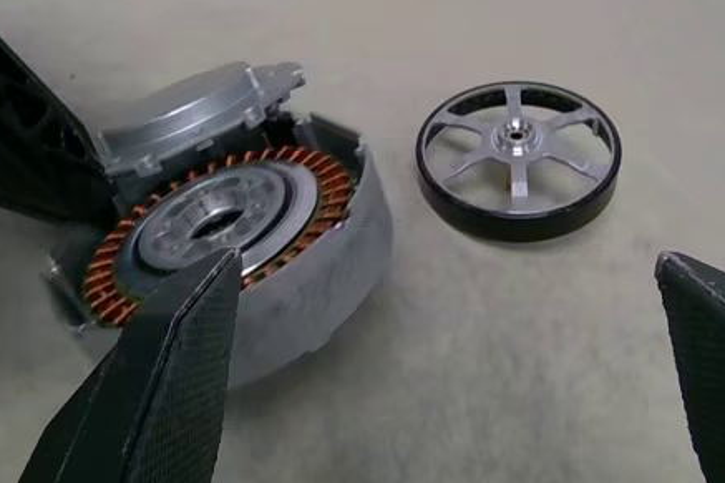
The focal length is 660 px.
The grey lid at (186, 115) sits 189 mm from the camera.
